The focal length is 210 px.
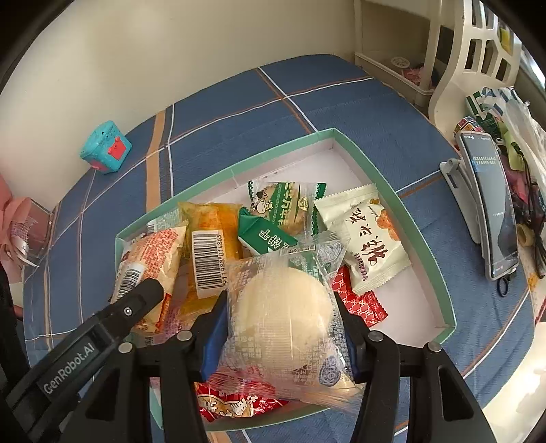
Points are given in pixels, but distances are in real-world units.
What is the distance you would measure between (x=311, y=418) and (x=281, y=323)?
0.132 metres

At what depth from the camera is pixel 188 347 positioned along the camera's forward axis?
0.225ft

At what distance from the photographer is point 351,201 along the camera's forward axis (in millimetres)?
175

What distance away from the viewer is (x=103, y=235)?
9.70 inches

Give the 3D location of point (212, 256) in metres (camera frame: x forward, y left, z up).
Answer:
(0.144, 0.045, -0.012)

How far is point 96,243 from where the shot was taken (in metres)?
0.245

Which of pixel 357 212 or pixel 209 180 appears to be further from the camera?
pixel 209 180

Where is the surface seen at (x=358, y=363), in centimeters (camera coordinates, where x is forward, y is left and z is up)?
(6.5, -3.1, -4.7)

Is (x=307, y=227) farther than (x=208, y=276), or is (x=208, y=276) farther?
(x=307, y=227)

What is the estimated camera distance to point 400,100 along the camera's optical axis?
24.1 cm

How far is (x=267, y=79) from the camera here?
306 millimetres

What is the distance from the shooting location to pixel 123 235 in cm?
20.4

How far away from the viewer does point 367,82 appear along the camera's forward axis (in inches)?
10.54

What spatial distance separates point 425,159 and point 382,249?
15.4cm

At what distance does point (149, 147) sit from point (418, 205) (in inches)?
16.02

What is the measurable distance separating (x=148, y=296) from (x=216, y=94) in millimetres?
369

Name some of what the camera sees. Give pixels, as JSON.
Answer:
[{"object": "clear-wrapped round cake", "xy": [283, 314]}]

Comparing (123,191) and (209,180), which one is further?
(123,191)
